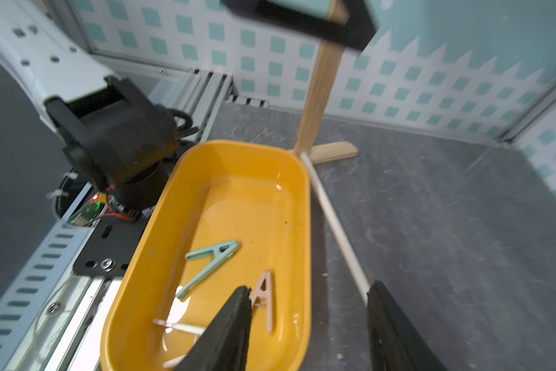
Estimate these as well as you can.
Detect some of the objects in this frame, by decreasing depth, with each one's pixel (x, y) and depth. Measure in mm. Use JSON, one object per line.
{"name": "white rod", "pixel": [359, 277], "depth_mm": 297}
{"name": "teal clothespin", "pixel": [222, 252], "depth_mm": 285}
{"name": "pink clothespin", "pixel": [262, 291], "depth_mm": 270}
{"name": "white plastic stick", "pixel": [196, 330], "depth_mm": 234}

